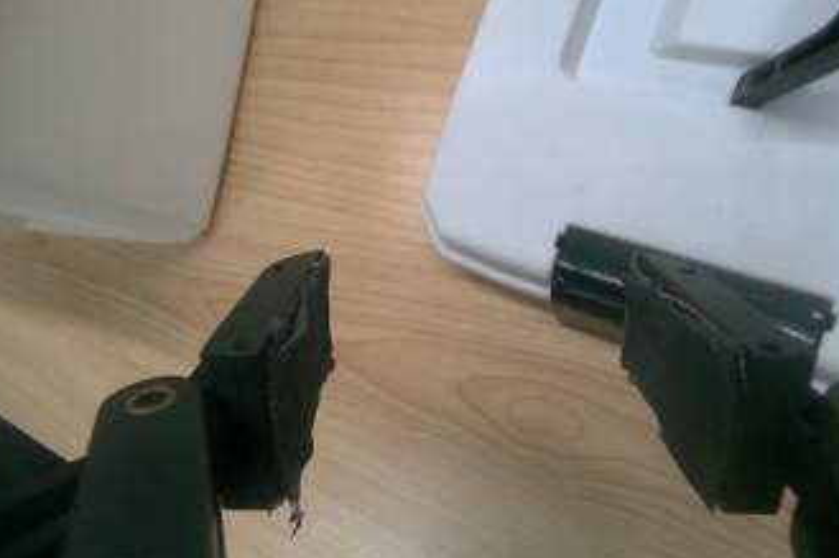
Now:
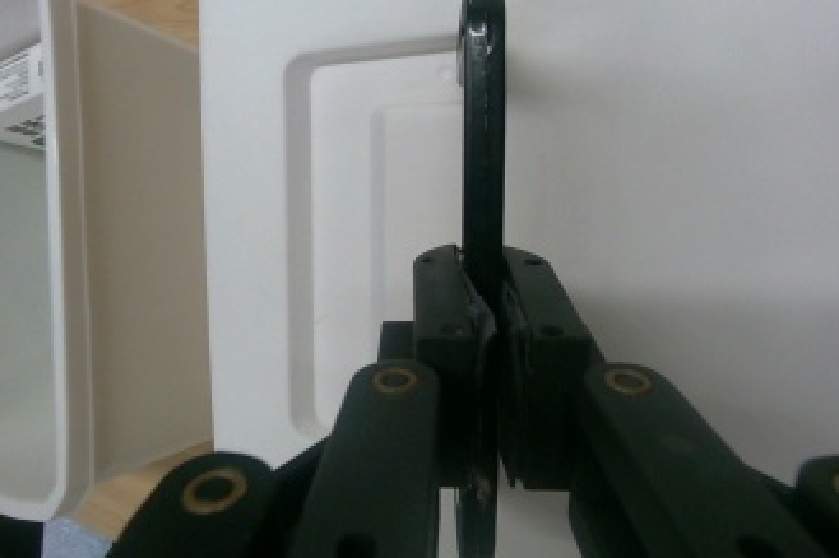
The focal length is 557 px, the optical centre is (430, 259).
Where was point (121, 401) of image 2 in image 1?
[7, 85]
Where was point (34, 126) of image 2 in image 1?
out of view
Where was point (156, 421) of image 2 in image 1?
[53, 149]
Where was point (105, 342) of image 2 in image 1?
out of view
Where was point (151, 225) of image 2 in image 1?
out of view
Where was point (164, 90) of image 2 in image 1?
out of view
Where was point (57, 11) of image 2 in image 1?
out of view
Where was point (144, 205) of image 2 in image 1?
out of view
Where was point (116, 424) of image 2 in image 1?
out of view
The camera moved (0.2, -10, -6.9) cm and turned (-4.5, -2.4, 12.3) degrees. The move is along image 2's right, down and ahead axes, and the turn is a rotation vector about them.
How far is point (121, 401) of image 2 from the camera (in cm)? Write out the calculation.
In image 1: (7, 85)
Lens distortion: small
Corrected for the turn = (7, 85) rotated by (4.5, 2.4, -12.3) degrees = (3, 134)
Shift in y = 134 − 401 = -267 px
Pixels from centre = 134 − 259 = -125 px
Depth = (focal length × move down − pixels from centre × move ahead) / shift = (557 × (-10) − (-125) × (-6.9)) / (-267) = (-5570 − 862.5) / (-267) = -6432.5 / (-267) = 24.1 cm
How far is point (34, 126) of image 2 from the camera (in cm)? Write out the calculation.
In image 1: out of view, so can't triangulate
Estimated depth ≈ 32.2 cm
